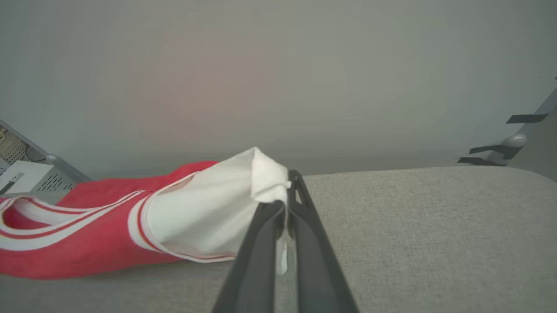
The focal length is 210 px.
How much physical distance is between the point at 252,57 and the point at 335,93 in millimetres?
154

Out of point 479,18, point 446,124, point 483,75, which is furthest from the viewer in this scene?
point 446,124

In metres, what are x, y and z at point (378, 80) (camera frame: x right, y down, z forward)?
(0.166, -0.124, 0.348)

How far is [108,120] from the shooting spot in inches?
16.99

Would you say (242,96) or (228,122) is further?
(228,122)

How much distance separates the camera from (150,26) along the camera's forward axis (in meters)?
0.29

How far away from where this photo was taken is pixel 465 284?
0.570ft

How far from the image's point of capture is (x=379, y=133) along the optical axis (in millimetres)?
438

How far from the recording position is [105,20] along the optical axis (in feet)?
0.95

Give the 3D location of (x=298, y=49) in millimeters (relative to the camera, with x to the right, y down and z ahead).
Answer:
(31, -157, 314)

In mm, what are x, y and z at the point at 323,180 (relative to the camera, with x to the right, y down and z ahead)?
(58, 32, 272)

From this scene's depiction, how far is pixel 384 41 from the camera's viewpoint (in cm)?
29.9

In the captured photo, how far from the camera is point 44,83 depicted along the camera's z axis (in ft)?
1.22

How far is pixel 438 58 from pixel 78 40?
0.55 meters

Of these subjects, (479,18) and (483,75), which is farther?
(483,75)

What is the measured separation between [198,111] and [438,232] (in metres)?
0.41

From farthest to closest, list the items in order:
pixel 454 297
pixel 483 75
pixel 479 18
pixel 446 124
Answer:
1. pixel 446 124
2. pixel 483 75
3. pixel 479 18
4. pixel 454 297

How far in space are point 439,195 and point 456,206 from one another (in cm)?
1.8

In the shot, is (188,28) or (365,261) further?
(188,28)

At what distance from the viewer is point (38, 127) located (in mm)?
459

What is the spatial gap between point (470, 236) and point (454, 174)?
8.4 centimetres

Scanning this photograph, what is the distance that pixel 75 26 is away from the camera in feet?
0.97

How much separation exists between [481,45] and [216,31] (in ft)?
1.26
